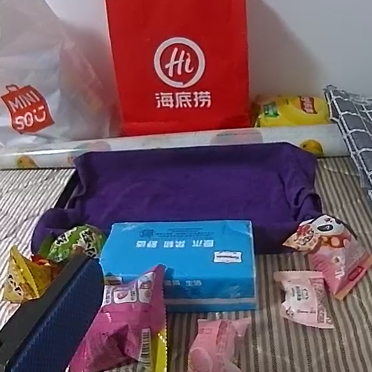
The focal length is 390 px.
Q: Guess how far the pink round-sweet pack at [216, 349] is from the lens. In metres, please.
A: Around 0.315 metres
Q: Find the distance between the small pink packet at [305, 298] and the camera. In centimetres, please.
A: Around 36.0 centimetres
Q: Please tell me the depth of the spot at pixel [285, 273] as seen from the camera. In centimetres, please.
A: Around 39.6 centimetres
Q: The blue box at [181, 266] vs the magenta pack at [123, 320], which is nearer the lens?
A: The magenta pack
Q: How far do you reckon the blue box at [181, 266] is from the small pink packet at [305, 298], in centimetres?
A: Around 12.4 centimetres
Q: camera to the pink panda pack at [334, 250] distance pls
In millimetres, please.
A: Around 379 millimetres
